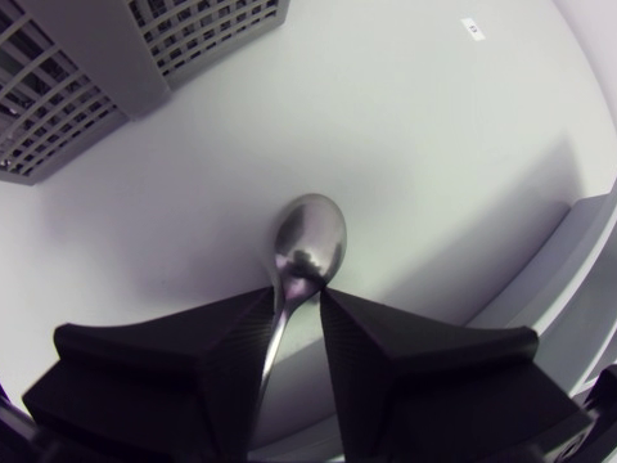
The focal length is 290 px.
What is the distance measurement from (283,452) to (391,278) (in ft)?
0.292

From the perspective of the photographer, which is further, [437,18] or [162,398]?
[437,18]

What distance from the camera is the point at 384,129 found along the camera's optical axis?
0.123 m

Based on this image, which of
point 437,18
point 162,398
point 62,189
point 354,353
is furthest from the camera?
point 437,18

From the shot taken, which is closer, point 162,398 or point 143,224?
point 162,398

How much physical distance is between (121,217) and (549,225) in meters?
0.249

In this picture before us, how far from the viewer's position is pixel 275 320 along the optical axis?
11.1cm

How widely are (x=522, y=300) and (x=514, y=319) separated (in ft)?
0.065

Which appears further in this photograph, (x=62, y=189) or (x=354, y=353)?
(x=62, y=189)

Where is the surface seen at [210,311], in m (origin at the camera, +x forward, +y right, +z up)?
(0.070, -0.025, -0.021)

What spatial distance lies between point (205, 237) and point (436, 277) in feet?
0.348

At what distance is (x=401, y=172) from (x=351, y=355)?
0.087 metres

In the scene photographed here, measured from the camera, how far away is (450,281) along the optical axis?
133 millimetres

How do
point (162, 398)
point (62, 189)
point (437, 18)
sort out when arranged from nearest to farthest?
point (162, 398), point (62, 189), point (437, 18)

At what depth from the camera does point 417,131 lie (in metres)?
0.127

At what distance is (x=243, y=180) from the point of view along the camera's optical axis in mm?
111

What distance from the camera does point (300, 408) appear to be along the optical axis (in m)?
0.118

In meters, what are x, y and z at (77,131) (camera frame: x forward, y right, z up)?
(0.082, -0.089, 0.037)

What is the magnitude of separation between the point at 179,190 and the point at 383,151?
0.088m

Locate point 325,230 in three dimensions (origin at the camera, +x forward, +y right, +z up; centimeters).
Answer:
(10.8, 0.6, 0.0)

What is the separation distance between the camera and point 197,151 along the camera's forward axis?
0.352 ft

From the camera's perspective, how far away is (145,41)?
0.062 metres

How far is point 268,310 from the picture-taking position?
92 mm
